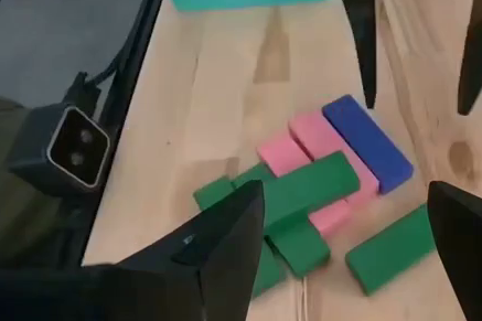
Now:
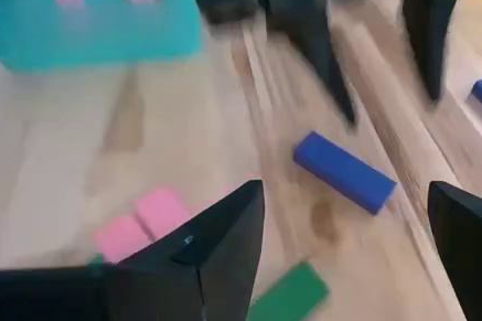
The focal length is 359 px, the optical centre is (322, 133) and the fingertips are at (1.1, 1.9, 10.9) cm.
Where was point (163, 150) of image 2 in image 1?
[308, 83]
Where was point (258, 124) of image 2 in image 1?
[396, 67]
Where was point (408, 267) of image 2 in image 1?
out of view
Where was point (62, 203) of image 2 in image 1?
[226, 121]
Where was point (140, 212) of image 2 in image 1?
[295, 132]
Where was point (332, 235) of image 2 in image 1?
[471, 173]
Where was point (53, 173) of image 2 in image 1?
[217, 96]
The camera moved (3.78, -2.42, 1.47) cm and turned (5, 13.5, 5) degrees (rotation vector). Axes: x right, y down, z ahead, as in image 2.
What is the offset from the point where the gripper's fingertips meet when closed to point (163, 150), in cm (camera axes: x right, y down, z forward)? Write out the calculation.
In image 1: (308, 83)
Lens distortion: small
Corrected for the turn = (308, 83) rotated by (-5, -13.5, -5) degrees = (218, 119)
Parallax in x = 218 - 163 = 55 px
Pixels from centre = 218 - 322 = -104 px
Depth = (focal length * move right - pixels from centre * move ahead) / parallax = (359 * 3.78 - (-104) * 1.47) / 55 = (1357.02 - (-152.88)) / 55 = 1509.9 / 55 = 27.5 cm
Right of the camera = (x - centre x) * depth / focal length = (163 - 322) * 27.5 / 359 = -12.2 cm
Down from the camera = (y - centre y) * depth / focal length = (150 - 133) * 27.5 / 359 = 1.3 cm
From the fingertips = (right, down, depth) - fingertips = (-12.2, 1.3, 27.5) - (1.1, 1.9, 10.9) = (-13.3, -0.6, 16.6) cm
Between the fingers? no
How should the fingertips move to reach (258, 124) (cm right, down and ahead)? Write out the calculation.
In image 1: (396, 67)
Lens distortion: small
Corrected for the turn = (396, 67) rotated by (-5, -13.5, -5) degrees = (306, 98)
Parallax in x = 306 - 258 = 48 px
Pixels from centre = 306 - 322 = -16 px
Depth = (focal length * move right - pixels from centre * move ahead) / parallax = (359 * 3.78 - (-16) * 1.47) / 48 = (1357.02 - (-23.52)) / 48 = 1380.54 / 48 = 28.8 cm
Right of the camera = (x - centre x) * depth / focal length = (258 - 322) * 28.8 / 359 = -5.1 cm
Down from the camera = (y - centre y) * depth / focal length = (124 - 133) * 28.8 / 359 = -0.7 cm
From the fingertips = (right, down, depth) - fingertips = (-5.1, -0.7, 28.8) - (1.1, 1.9, 10.9) = (-6.2, -2.6, 17.9) cm
Between the fingers? no
